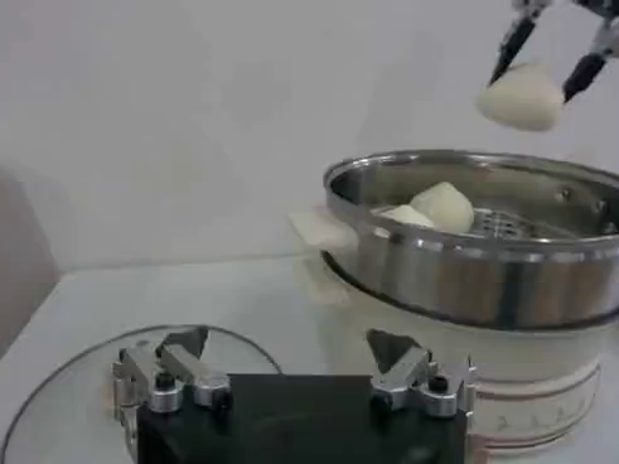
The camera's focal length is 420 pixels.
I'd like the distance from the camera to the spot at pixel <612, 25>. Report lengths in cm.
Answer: ~36.2 cm
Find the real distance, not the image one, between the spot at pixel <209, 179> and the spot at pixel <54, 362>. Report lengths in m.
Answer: ~0.348 m
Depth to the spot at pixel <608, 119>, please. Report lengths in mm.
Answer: ~731 mm
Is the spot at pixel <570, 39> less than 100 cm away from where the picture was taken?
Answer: Yes
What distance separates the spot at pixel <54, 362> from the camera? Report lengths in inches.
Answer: ~19.0 in
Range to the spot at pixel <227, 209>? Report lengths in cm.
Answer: ~70.1 cm
